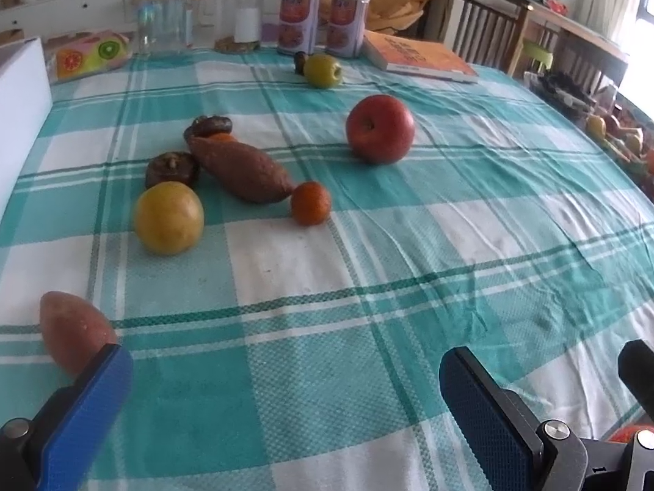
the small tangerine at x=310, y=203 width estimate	0.031 m
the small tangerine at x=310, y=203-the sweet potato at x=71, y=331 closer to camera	the sweet potato
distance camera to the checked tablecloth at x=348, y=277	0.253 m
